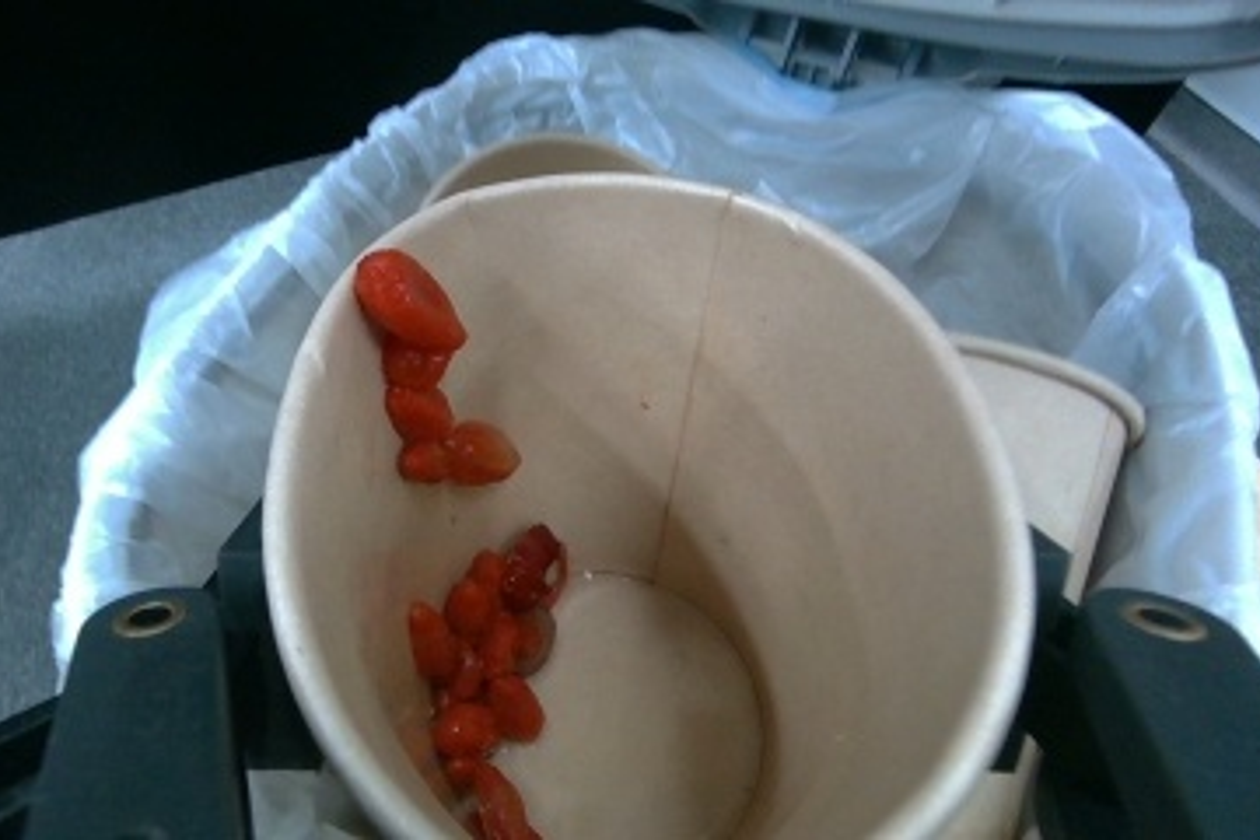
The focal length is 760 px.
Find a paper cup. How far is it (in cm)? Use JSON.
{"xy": [642, 526], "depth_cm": 16.2}
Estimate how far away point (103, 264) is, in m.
1.40
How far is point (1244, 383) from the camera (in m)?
0.13
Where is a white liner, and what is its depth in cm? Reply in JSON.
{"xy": [883, 159], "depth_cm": 17.9}
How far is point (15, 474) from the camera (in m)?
1.15
